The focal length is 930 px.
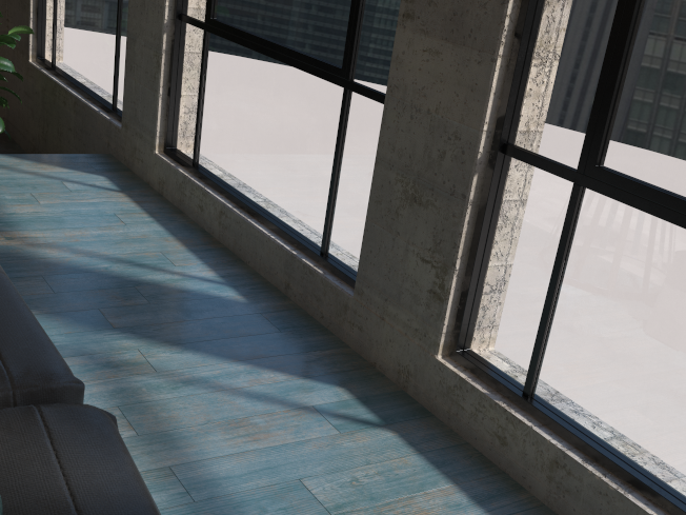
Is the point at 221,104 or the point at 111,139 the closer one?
the point at 221,104

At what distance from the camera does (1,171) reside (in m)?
4.42

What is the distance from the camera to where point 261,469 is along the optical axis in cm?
236

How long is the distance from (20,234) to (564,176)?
7.40ft

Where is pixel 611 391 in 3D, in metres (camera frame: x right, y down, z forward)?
(0.66, 0.33, 2.28)

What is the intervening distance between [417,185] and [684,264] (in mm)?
901

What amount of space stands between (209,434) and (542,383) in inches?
35.3

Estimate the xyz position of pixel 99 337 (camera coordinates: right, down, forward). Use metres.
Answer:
(-0.77, 0.25, 2.93)

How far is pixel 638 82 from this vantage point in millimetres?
2164

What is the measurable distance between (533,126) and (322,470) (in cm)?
105

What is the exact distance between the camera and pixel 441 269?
106 inches

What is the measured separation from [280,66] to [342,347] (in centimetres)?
113

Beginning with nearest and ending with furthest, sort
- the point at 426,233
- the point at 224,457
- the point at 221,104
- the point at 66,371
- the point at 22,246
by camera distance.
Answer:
1. the point at 66,371
2. the point at 224,457
3. the point at 426,233
4. the point at 22,246
5. the point at 221,104

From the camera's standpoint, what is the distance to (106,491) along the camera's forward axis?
1039 mm

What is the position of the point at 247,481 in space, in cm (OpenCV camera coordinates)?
(-24, 56, 229)

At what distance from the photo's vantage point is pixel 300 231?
3503mm

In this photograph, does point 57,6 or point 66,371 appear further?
point 57,6

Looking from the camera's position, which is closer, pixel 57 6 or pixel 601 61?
pixel 601 61

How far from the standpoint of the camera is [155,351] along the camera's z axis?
289 cm

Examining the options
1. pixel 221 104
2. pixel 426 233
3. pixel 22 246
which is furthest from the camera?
pixel 221 104

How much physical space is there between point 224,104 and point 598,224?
2103mm

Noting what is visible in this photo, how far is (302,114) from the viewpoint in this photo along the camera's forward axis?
11.3 feet

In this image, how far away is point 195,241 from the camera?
389 cm
